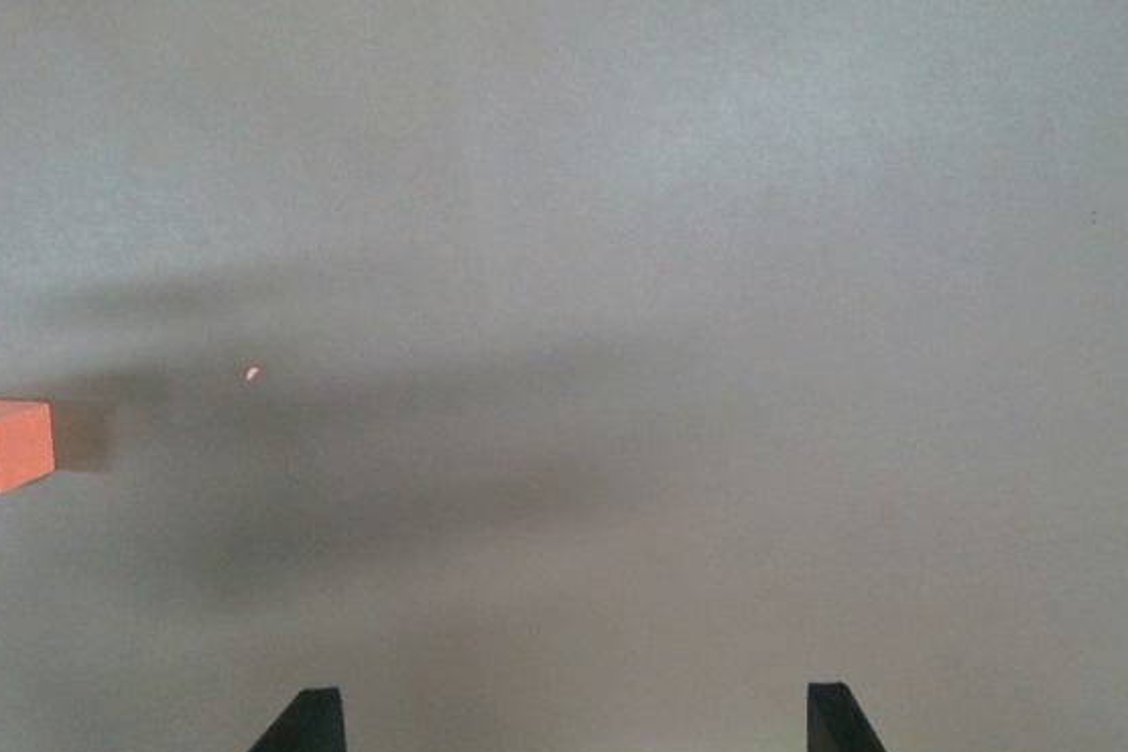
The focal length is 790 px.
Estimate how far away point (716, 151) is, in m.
0.594
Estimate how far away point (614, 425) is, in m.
0.648
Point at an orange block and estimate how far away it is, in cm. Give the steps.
Position in the image: (11, 427)
Opposite edges: (14, 401), (14, 486)
Span in pixels = 486 − 401 = 85 px
Physical span ≈ 7.0 cm
Depth = focal length × physical span ÷ span in pixels = 790 × 7.0 ÷ 85 = 65.1 cm
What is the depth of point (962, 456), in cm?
64.6
